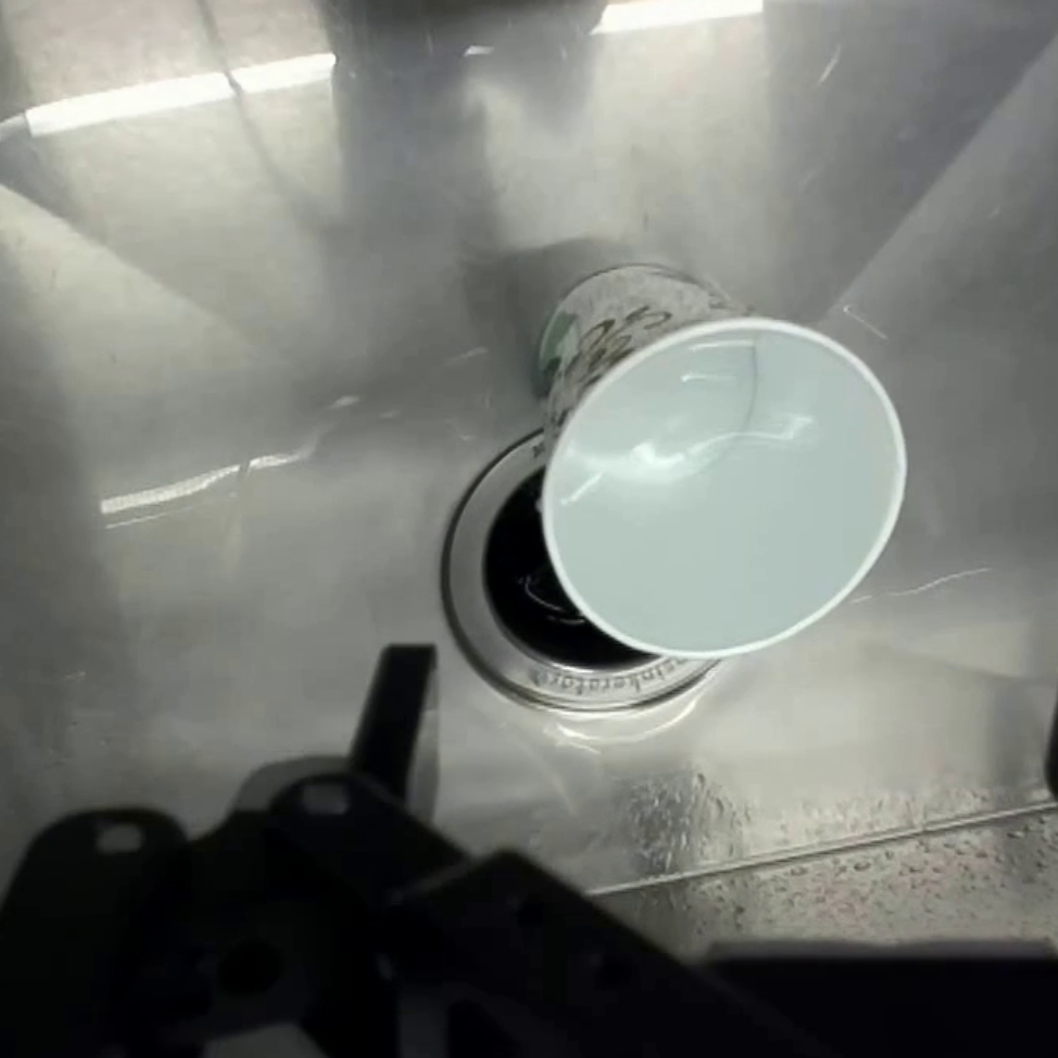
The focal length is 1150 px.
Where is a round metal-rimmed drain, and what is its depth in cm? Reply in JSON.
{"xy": [535, 644], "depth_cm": 41.1}
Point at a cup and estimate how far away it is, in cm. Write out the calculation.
Location: (723, 441)
Edge pixels: (546, 461), (905, 461)
Apparent size = 905 − 546 = 359 px
Physical size ≈ 8.6 cm
Depth = focal length × physical size ÷ apparent size = 1150 × 8.6 ÷ 359 = 27.5 cm
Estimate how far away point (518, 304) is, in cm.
35.7
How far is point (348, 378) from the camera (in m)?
0.36
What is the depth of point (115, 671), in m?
0.39
